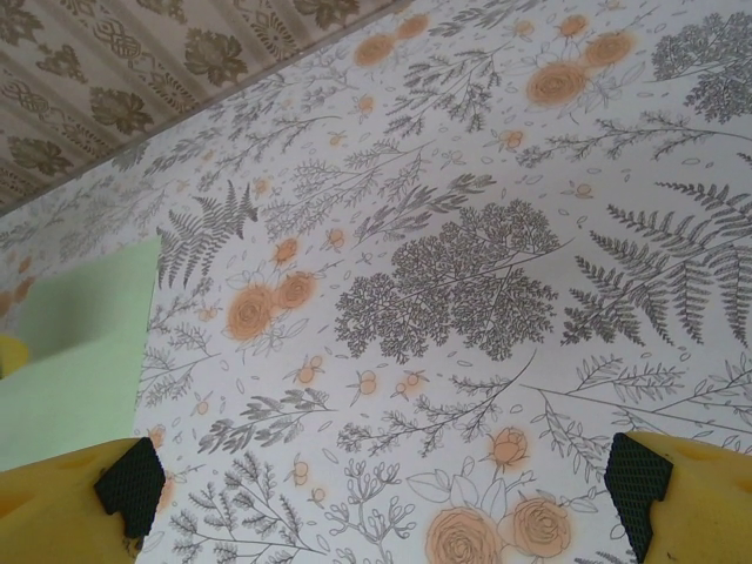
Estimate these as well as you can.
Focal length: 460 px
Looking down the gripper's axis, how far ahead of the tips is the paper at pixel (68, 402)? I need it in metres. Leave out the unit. 0.252
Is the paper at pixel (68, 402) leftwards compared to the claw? yes
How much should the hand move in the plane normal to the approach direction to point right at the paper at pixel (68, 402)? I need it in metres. 0.274 to the left and 0.195 down
